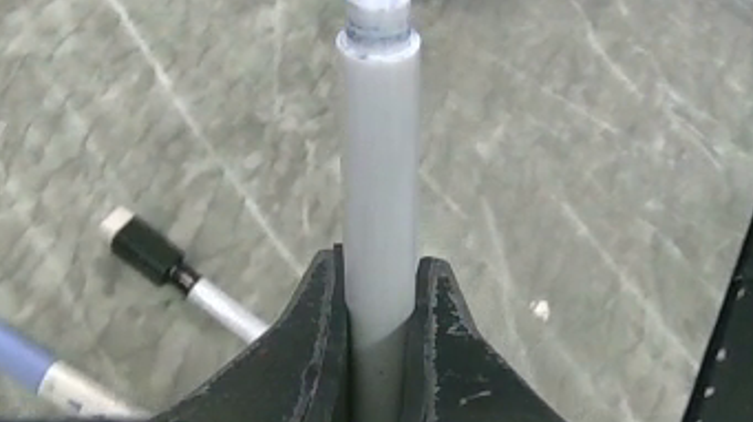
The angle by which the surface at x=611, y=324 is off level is 0 deg.
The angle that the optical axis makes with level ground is 55 deg.
